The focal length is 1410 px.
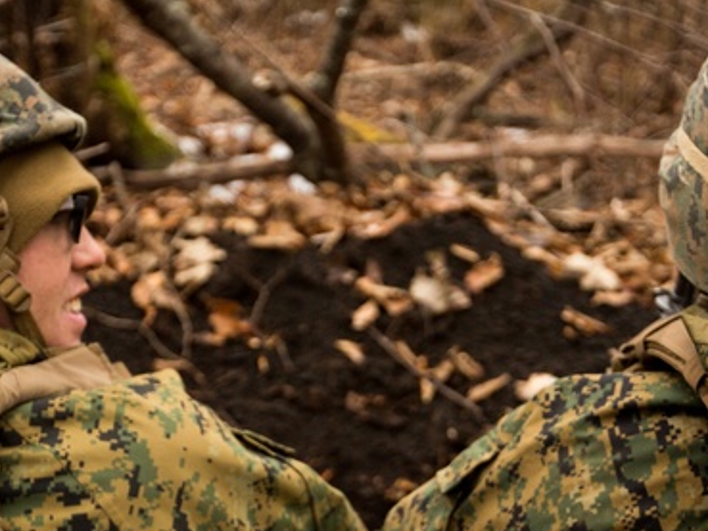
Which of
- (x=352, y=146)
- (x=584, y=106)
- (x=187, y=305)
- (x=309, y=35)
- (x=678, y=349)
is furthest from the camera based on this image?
(x=309, y=35)

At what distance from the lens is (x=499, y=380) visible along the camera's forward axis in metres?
4.59

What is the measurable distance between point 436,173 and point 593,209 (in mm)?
692

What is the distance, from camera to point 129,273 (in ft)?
16.8

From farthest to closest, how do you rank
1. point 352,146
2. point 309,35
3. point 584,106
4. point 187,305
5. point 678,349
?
point 309,35 → point 584,106 → point 352,146 → point 187,305 → point 678,349

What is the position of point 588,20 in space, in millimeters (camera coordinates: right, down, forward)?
(1172, -1219, 7151)

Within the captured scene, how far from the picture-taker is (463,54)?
8.98m

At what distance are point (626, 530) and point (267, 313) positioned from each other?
8.60ft

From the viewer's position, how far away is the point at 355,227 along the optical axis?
208 inches

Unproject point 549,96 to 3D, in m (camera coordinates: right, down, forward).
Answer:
(1.08, -0.92, 7.84)

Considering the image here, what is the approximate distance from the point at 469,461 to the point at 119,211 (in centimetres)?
306

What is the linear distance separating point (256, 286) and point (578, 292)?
1.16 meters

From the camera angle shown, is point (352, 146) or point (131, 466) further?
point (352, 146)

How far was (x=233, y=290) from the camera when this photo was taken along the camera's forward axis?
501cm

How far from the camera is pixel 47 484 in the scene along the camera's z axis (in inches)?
99.6

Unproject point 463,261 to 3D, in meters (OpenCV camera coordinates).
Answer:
(0.40, -0.01, 5.11)

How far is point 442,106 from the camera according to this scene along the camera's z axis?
7.68 m

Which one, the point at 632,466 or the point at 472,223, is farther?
the point at 472,223

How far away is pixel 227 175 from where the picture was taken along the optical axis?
567 centimetres

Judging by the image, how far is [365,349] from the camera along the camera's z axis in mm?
4759

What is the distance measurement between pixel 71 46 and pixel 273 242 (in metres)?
1.22

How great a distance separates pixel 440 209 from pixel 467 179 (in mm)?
871

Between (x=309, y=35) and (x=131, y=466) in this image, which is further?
(x=309, y=35)
